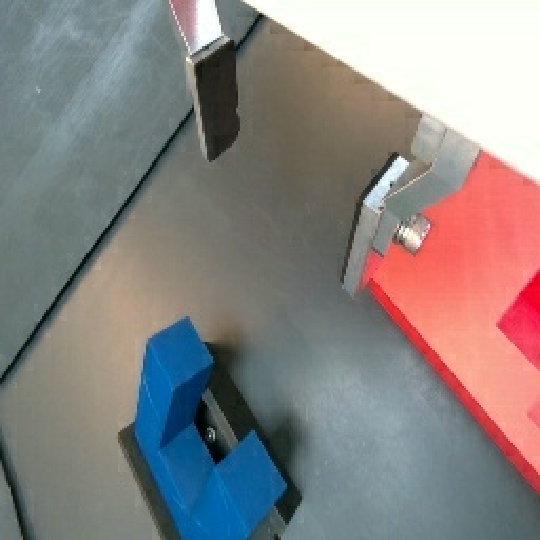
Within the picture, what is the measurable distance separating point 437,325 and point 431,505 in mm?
101

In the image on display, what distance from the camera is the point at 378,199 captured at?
10.0 centimetres

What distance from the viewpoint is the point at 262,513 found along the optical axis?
0.170 meters

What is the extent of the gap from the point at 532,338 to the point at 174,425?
0.236 meters

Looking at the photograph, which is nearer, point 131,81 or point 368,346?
point 368,346

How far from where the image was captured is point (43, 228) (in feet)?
1.066

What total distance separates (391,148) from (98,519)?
354mm

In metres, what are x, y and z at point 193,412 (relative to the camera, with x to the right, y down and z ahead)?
(-0.051, 0.077, 0.236)

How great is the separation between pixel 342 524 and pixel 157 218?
0.257m

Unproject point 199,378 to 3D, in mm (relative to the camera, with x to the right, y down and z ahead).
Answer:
(-41, 51, 206)

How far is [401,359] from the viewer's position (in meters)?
0.239

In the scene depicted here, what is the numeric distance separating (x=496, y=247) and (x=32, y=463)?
422 millimetres

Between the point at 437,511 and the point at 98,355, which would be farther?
the point at 98,355

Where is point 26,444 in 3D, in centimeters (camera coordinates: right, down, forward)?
(-24.4, 13.4, 33.5)

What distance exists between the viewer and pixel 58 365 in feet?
1.108

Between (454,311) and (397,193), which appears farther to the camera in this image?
(454,311)

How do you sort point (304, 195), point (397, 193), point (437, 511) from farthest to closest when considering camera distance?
point (304, 195) > point (437, 511) > point (397, 193)

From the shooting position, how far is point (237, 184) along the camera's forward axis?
305 millimetres

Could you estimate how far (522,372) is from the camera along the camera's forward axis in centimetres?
17.2

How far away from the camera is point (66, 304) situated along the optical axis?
347 mm

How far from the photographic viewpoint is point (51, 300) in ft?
1.126

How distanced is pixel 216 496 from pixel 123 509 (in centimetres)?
16.3

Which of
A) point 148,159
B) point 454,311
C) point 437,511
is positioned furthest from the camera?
point 148,159
